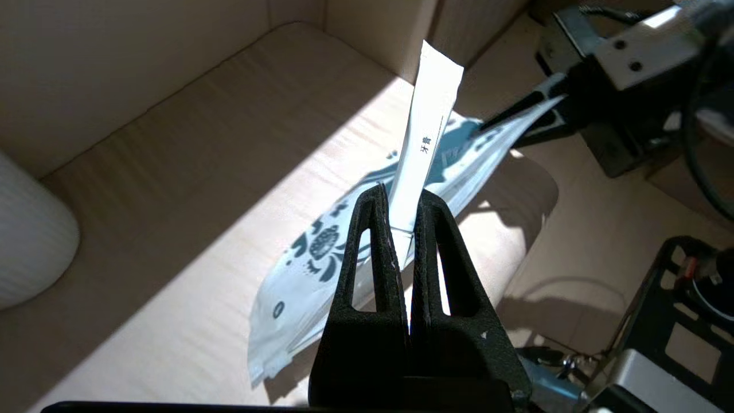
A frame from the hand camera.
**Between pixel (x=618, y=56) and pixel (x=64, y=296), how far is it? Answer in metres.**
0.393 metres

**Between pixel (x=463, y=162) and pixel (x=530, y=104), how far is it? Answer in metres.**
0.072 metres

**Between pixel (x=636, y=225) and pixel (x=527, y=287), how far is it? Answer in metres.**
0.492 metres

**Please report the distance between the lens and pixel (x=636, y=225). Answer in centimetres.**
126.4 centimetres

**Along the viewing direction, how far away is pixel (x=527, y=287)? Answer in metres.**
1.125 metres

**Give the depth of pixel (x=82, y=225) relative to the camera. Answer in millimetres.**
292 millimetres

